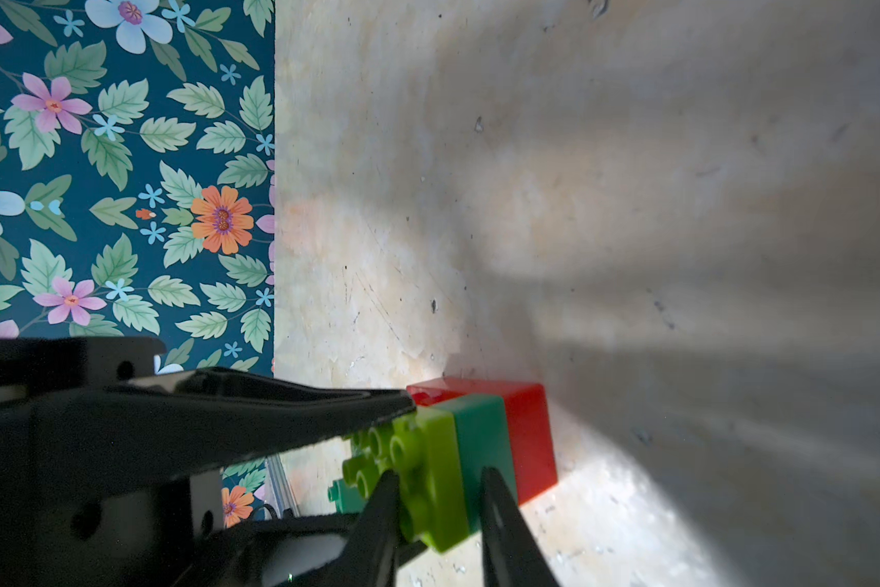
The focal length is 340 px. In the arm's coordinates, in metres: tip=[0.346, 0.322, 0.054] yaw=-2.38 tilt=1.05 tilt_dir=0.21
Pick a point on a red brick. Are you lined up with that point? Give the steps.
Red brick: pixel (528, 418)
Where the gripper would land if lowered vertically: (433, 487)
Gap right in the picture ≈ 0.004 m
Gap up in the picture ≈ 0.013 m
Picture right, in the arm's axes = (cos(yaw), sin(yaw)) = (cos(-2.38), sin(-2.38)) = (-0.724, -0.690)
Picture up, in the arm's axes = (-sin(yaw), cos(yaw)) = (0.690, -0.724)
Move = gap right × picture right + gap up × picture up = 0.004 × (-0.724, -0.690) + 0.013 × (0.690, -0.724) = (0.006, -0.012) m
Target = tip + move = (0.346, 0.322) + (0.006, -0.012) = (0.352, 0.310) m
Distance to move = √(0.006² + (-0.012)²) = 0.013 m
Lined up (within 0.02 m)? 0.013 < 0.02, so yes
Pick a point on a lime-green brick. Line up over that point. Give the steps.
Lime-green brick: pixel (429, 488)
Where the gripper would land if lowered vertically: (433, 487)
Gap right in the picture ≈ 0.004 m
Gap up in the picture ≈ 0.003 m
Picture right, in the arm's axes = (cos(yaw), sin(yaw)) = (cos(-2.38), sin(-2.38)) = (-0.724, -0.690)
Picture up, in the arm's axes = (-sin(yaw), cos(yaw)) = (0.690, -0.724)
Move = gap right × picture right + gap up × picture up = 0.004 × (-0.724, -0.690) + 0.003 × (0.690, -0.724) = (-0.001, -0.005) m
Target = tip + move = (0.346, 0.322) + (-0.001, -0.005) = (0.345, 0.317) m
Distance to move = √((-0.001)² + (-0.005)²) = 0.005 m
Already lined up (within 0.02 m)? 0.005 < 0.02, so yes
